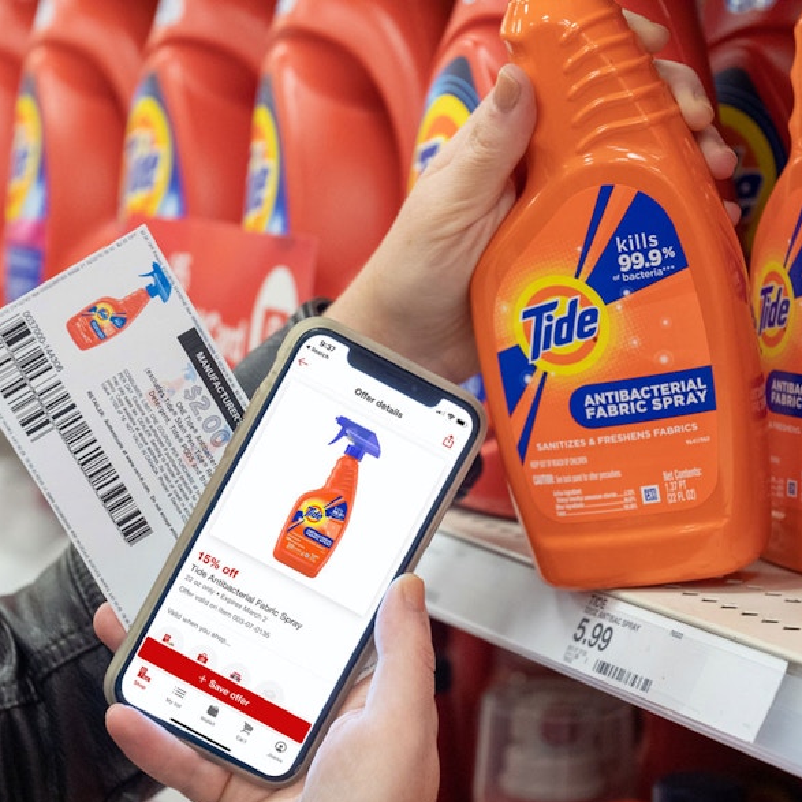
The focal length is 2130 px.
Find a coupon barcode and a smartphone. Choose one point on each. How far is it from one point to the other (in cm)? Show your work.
Coupon barcode: pixel (55, 413), depth ≈ 74.6 cm
Smartphone: pixel (298, 552), depth ≈ 73.6 cm
Offset in the image plane ≈ 9.8 cm
Depth offset = 74.6 - 73.6 = 1.0 cm
Straight-line distance = √(offset in the image plane² + depth offset²) = √(9.8² + 1.0²) = 9.9 cm
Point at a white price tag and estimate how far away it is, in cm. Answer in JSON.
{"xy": [604, 638], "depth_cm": 70.0}
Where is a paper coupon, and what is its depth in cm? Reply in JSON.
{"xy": [111, 406], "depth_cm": 75.3}
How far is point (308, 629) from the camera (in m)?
0.73
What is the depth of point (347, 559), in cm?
73.1
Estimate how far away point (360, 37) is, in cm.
93.9
